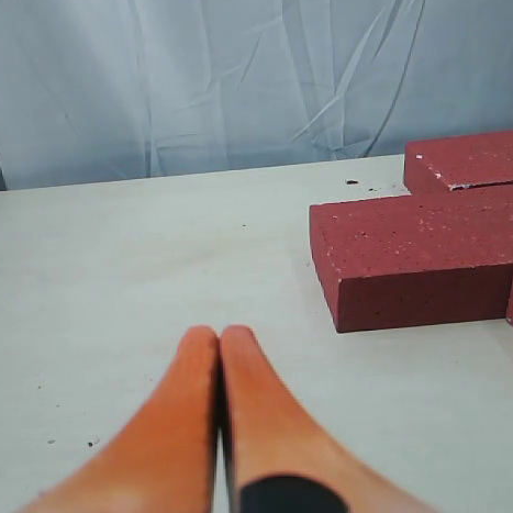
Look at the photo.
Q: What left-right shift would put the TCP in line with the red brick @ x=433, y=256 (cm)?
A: 16.0 cm right, approximately.
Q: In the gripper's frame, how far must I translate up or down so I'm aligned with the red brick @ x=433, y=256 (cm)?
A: Move 9.0 cm down.
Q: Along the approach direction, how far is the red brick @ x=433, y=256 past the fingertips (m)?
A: That'd be 0.265 m.
